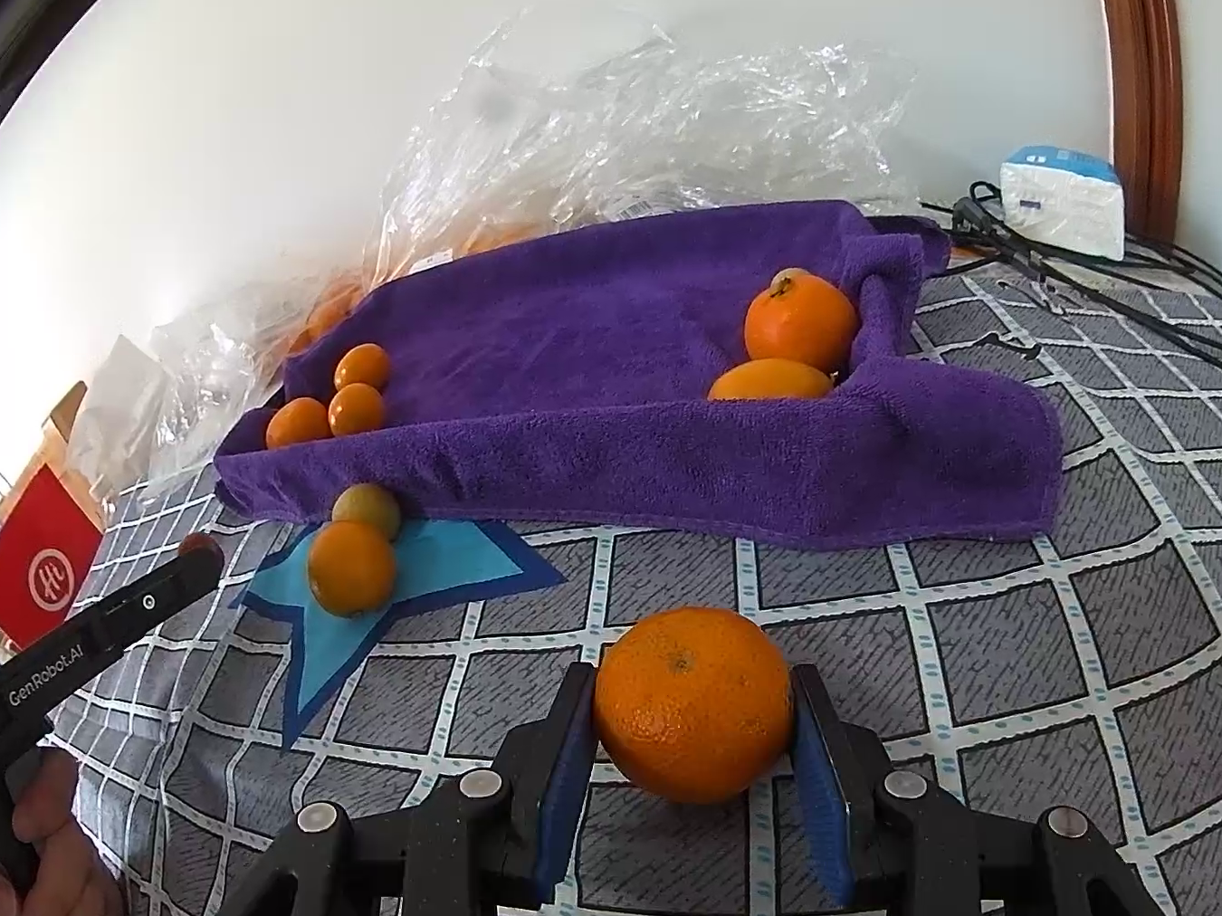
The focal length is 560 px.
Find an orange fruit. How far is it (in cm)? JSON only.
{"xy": [689, 706], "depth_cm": 9.7}
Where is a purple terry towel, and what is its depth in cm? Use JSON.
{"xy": [553, 367], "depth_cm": 24.8}
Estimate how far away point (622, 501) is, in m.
0.169
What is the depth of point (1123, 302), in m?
0.222
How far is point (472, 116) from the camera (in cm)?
31.5
